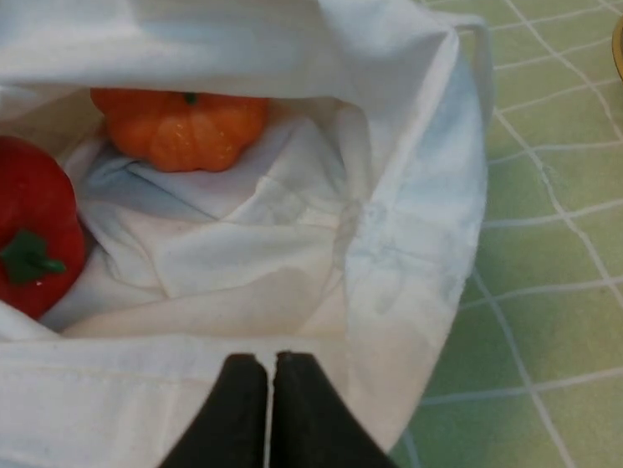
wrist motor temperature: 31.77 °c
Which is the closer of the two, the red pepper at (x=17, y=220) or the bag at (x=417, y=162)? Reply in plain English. The bag, I think.
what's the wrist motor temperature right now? 31.77 °c
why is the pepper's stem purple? it's not purple, the stem is green.
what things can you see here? i can see a white cloth bag, a red pepper, an orange pumpkin, a green surface with pale lines and the dark gripper tips.
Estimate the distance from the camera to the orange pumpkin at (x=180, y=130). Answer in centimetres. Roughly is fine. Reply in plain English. I'd estimate 28 centimeters.
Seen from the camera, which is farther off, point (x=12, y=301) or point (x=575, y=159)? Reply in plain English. The farther one is point (x=575, y=159).
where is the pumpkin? the pumpkin is inside the white cloth bag.
